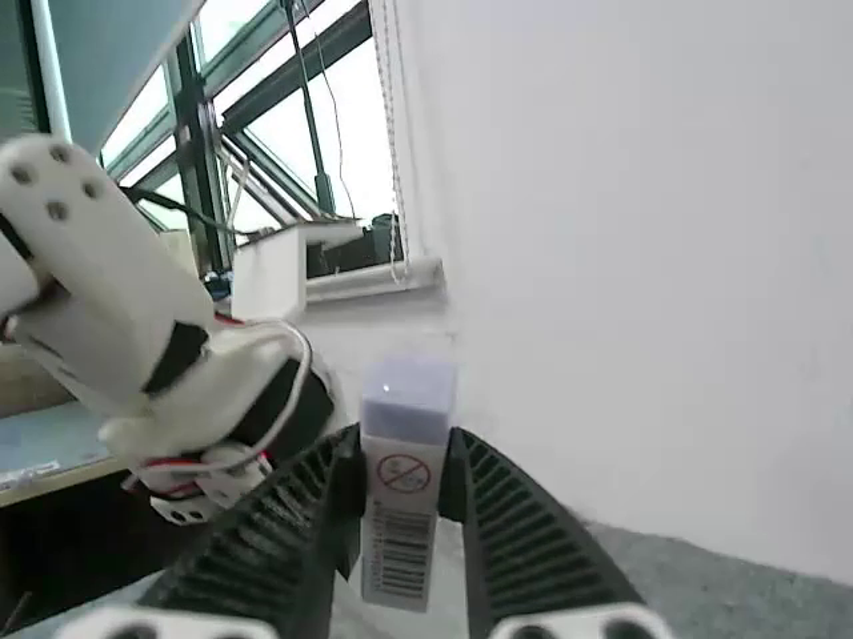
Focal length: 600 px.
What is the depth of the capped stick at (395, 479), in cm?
12.7
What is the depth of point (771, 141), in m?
0.41
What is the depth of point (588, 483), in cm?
54.8
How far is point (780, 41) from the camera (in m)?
0.40
